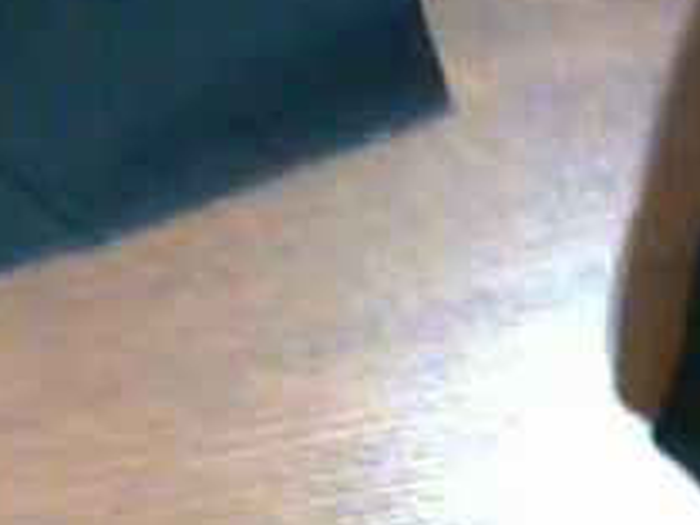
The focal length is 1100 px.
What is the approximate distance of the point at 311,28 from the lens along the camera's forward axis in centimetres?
22.1

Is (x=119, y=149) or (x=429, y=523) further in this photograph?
(x=429, y=523)

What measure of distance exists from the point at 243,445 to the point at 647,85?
0.114m

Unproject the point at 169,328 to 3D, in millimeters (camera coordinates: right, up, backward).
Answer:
(-39, -14, -235)

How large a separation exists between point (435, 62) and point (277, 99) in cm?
3.2

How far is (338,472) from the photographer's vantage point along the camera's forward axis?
0.818 feet

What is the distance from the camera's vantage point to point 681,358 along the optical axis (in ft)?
0.799

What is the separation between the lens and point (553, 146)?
9.22 inches

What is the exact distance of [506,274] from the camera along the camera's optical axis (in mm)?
241

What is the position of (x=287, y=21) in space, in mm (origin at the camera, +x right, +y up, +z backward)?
(-13, 47, -220)

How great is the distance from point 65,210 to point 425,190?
7.5 cm

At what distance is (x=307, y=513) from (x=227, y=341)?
0.047 metres

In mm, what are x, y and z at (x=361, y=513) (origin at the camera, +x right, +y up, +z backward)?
(2, -59, -253)

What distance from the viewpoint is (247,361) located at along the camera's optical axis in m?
0.239

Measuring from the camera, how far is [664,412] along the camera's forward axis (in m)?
0.246

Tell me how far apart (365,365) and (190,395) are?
0.039 metres

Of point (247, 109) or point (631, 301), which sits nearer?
point (247, 109)

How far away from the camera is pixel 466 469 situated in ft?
0.830

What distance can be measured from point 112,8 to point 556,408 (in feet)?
0.425

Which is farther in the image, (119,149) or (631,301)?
(631,301)

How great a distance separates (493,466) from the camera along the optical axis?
9.98 inches
